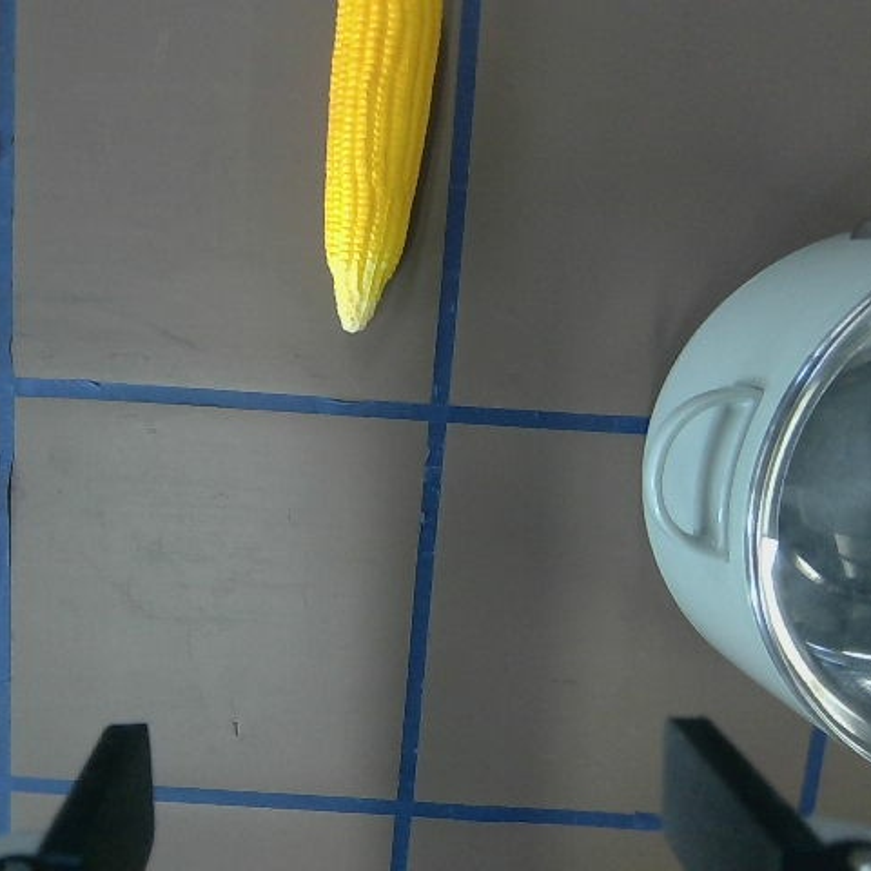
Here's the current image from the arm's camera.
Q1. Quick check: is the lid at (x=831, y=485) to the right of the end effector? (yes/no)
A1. yes

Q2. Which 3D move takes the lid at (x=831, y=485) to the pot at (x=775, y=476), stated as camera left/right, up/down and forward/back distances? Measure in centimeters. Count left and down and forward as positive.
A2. [7.6, -0.9, -9.0]

